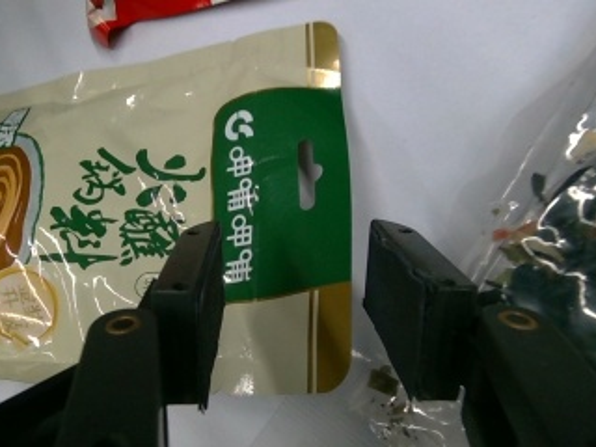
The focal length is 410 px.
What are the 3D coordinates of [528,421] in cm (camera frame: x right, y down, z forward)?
(2.8, 2.4, 5.2)

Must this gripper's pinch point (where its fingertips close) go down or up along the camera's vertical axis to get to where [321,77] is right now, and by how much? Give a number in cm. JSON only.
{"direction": "up", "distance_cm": 5.8}

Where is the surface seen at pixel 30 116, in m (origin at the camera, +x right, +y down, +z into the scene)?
(-0.114, -0.046, 0.162)

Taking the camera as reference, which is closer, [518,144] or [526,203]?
[526,203]

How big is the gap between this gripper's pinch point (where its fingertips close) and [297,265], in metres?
0.007

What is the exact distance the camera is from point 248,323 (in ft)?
0.386

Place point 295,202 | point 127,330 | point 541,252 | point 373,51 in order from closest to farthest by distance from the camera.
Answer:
point 127,330
point 541,252
point 295,202
point 373,51

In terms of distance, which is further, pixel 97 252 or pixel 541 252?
pixel 97 252

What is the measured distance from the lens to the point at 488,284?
0.106 metres

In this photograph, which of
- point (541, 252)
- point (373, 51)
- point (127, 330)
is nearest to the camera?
point (127, 330)

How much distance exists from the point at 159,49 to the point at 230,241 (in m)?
0.096

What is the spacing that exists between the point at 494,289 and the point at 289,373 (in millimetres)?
56

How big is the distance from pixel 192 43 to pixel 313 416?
14.8 centimetres

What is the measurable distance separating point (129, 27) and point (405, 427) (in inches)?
7.32

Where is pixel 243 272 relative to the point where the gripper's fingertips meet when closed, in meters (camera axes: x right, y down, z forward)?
(-0.016, 0.009, 0.011)

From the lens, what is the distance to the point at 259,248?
0.124m

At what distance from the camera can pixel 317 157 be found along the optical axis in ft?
0.422

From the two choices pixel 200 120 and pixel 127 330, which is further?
pixel 200 120

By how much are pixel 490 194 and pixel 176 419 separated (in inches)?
4.83

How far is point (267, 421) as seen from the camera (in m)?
0.124

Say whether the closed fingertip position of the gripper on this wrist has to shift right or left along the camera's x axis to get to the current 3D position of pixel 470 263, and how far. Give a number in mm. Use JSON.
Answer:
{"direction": "right", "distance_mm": 47}

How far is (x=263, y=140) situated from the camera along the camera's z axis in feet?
0.448

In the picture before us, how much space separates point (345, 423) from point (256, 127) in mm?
98

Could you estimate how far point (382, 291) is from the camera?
9.0 centimetres

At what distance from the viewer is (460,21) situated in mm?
147

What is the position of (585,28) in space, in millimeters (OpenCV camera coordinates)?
(92, -63, 139)

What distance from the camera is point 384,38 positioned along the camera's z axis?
150 millimetres
